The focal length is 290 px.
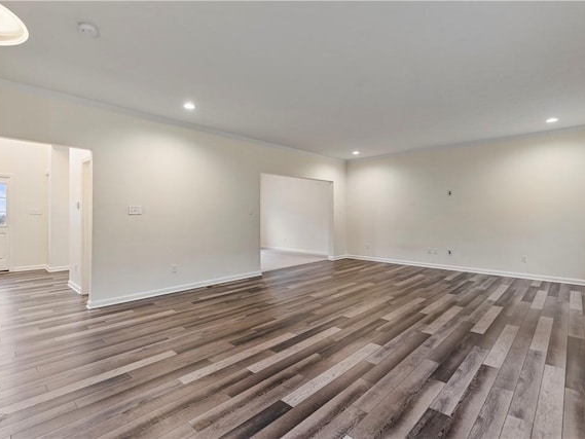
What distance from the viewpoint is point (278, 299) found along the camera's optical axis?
172 inches

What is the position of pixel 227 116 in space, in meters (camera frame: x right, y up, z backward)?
(-0.99, 1.58, -4.55)

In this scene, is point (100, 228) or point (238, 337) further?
point (100, 228)

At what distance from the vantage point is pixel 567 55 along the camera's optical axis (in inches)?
106

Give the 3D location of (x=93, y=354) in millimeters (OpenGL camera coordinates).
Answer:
(-1809, -1225, -2708)

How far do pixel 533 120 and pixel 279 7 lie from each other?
474 cm

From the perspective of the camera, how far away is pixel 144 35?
2.48m

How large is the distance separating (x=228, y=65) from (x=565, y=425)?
12.6 ft

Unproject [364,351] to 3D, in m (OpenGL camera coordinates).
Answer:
(0.67, -1.22, -2.72)

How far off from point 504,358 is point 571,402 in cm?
61

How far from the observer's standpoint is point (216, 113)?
442 cm

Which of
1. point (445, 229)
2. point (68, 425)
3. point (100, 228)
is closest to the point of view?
point (68, 425)

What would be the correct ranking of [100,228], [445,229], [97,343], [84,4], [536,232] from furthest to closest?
1. [445,229]
2. [536,232]
3. [100,228]
4. [97,343]
5. [84,4]

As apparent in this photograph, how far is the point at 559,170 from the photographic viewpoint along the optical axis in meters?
5.21

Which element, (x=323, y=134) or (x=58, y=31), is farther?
(x=323, y=134)

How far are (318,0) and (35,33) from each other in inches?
91.3

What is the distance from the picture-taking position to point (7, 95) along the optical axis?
337 centimetres

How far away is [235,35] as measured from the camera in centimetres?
248

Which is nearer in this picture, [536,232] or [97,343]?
[97,343]

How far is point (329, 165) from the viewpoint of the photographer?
7.84 metres

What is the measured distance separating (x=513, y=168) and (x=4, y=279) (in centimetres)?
1003

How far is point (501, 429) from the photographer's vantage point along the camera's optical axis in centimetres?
172

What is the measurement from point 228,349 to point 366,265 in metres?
4.94
